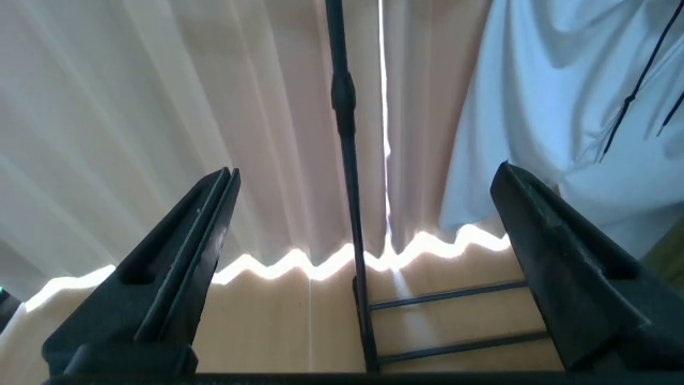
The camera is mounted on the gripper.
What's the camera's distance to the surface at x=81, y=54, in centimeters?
68 centimeters
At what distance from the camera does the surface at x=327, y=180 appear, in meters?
1.00 meters
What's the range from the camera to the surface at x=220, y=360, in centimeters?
103 centimeters
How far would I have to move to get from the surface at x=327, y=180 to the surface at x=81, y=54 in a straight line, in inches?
24 inches
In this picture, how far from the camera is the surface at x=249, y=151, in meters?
0.90 meters
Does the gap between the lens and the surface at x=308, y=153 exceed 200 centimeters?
no
